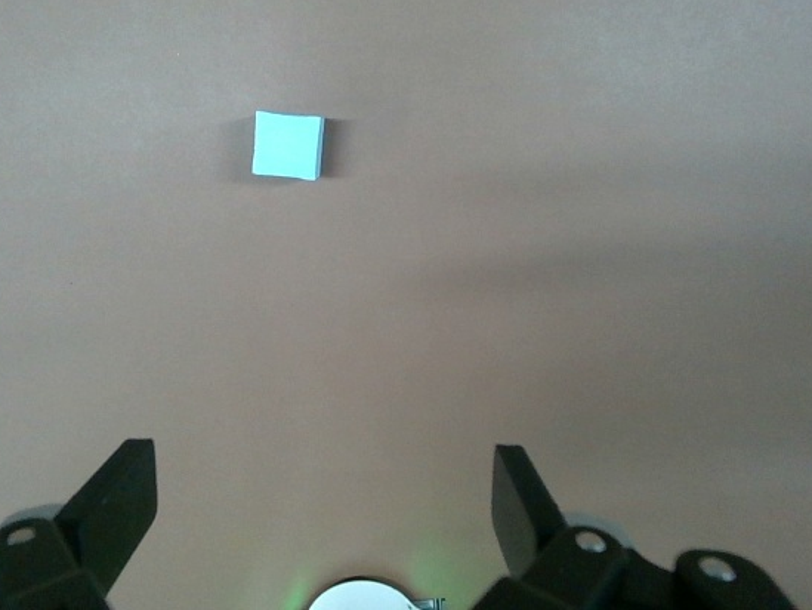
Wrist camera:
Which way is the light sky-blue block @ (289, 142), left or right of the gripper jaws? Pretty sure it's left.
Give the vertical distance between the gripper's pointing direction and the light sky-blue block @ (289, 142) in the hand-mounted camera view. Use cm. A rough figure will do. 14 centimeters up.
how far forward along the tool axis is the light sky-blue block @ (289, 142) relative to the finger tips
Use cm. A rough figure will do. Estimated 38 centimeters.
